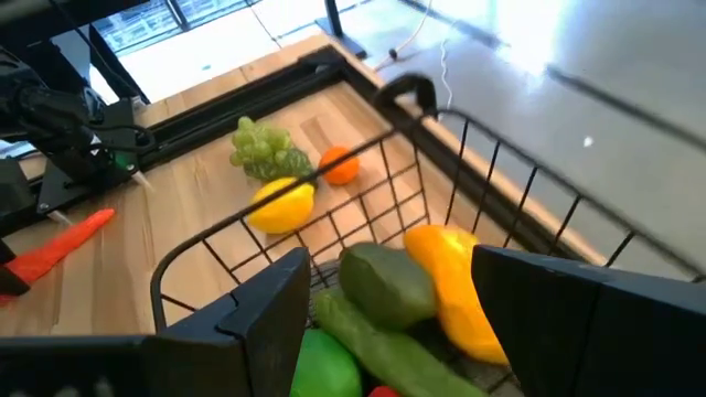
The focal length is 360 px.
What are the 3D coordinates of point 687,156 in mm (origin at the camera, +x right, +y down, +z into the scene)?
(1261, -168, 1364)

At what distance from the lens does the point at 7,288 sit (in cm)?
35.3

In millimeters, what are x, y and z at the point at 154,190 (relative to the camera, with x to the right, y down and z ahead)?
(-262, -12, 453)

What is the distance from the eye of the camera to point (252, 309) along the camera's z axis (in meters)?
0.066

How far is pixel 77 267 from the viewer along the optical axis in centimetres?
39.1

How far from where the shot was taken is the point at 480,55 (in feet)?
6.820

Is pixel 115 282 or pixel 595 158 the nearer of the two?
pixel 115 282

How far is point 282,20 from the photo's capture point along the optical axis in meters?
2.880

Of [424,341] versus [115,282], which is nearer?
[424,341]

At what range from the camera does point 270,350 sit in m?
0.071

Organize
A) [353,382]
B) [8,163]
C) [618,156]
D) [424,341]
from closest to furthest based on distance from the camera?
[353,382] < [424,341] < [8,163] < [618,156]

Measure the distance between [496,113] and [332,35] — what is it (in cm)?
141.7

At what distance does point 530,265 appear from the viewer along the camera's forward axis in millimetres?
80

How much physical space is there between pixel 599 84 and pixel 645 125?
334mm

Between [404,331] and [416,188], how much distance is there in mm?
168

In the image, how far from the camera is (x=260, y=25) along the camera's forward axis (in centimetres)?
289.2

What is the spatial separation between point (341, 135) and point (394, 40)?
2.165 m

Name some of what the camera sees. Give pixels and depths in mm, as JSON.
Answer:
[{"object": "carrot", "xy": [66, 248], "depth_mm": 404}]
